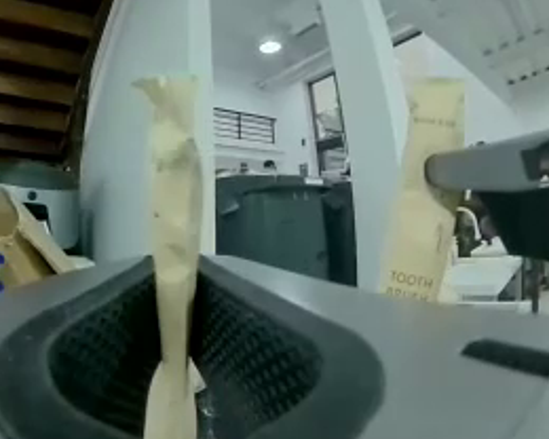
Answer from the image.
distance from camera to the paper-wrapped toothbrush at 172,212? About 0.1 m from the camera.
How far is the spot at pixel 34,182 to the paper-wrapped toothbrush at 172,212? Just about 1.5 m.
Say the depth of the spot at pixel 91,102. 2.1 m from the camera.
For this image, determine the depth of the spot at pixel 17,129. Its depth is about 1.8 m.
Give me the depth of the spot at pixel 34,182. Close to 1.2 m.
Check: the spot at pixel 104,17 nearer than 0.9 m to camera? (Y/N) N
